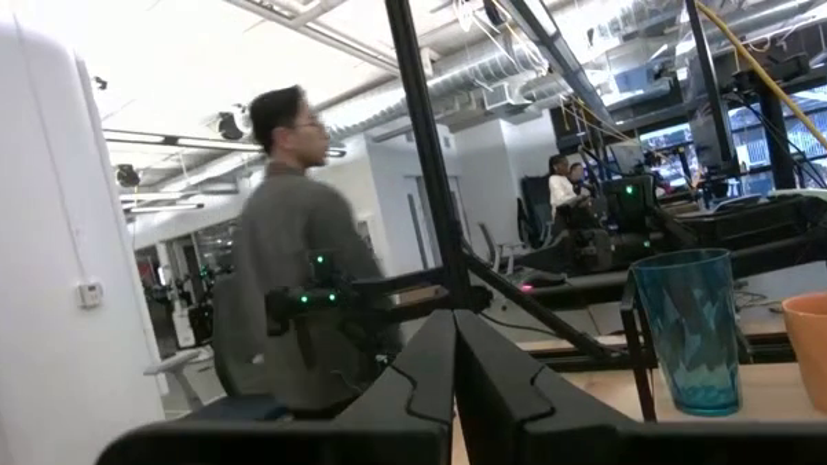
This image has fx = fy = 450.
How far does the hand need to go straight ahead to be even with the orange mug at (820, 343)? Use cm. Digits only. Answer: 23.4
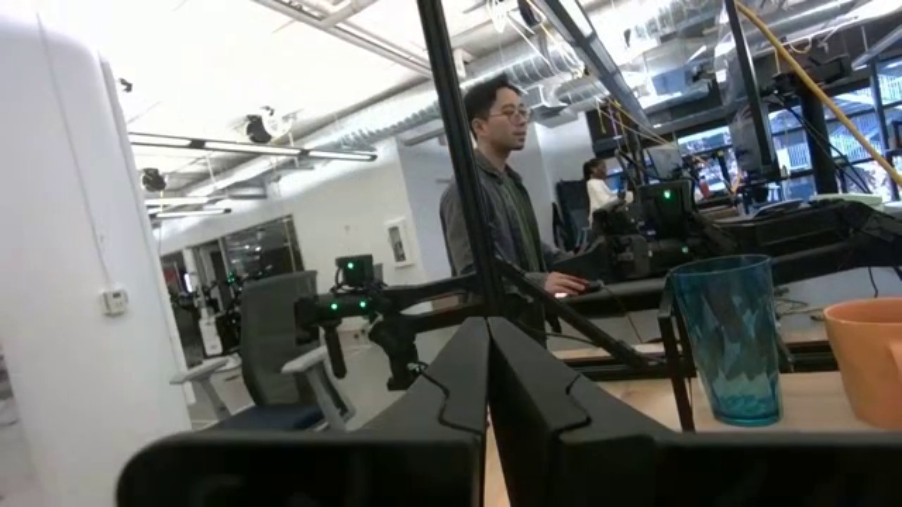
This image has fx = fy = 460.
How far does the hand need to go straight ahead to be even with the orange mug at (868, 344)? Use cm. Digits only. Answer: 23.3
